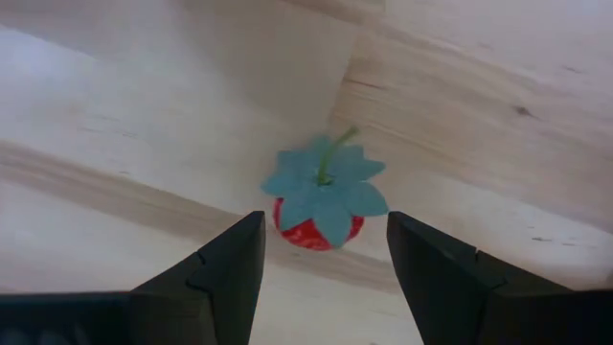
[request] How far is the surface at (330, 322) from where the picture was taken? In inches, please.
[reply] 5.8 in.
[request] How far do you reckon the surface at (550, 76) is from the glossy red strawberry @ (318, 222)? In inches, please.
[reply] 3.9 in.
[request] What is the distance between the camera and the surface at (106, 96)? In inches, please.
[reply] 4.7 in.
